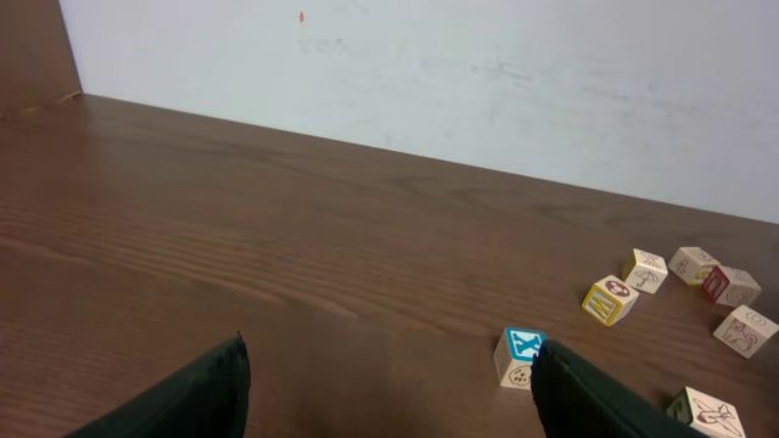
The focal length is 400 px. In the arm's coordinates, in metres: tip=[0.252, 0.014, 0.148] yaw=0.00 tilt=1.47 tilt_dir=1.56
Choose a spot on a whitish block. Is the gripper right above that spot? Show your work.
Whitish block: pixel (645, 271)
Where the gripper would land: below the image
Gap right in the image ≈ 0.277 m
Gap up in the image ≈ 0.244 m
Image right, in the arm's axes = (cos(yaw), sin(yaw)) = (cos(0.00), sin(0.00)) = (1.000, 0.000)
Image up, in the arm's axes = (-sin(yaw), cos(yaw)) = (0.000, 1.000)
Move = gap right × image right + gap up × image up = 0.277 × (1.000, 0.000) + 0.244 × (0.000, 1.000) = (0.277, 0.244) m
Goal = tip + move = (0.252, 0.014) + (0.277, 0.244) = (0.529, 0.258) m
Distance to move = √(0.277² + 0.244²) = 0.369 m
Lined up (within 0.02 m)? 0.369 ≥ 0.02, so no
